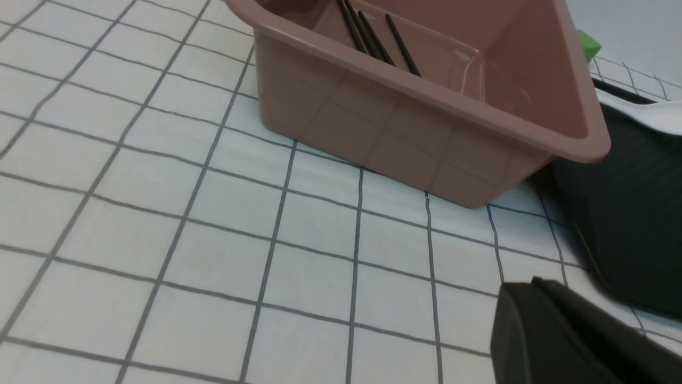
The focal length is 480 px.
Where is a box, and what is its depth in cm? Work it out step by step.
Location: (426, 133)
Endpoints: (259, 104), (599, 104)
Size in pixels = 599 - 259 = 340 px
Actual size ~ 20.9 cm
Distance from the camera = focal length * actual size / size in pixels = 480 * 20.9 / 340 = 29.5 cm
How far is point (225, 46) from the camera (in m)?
0.37
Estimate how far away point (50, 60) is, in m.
0.30
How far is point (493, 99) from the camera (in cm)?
42.5
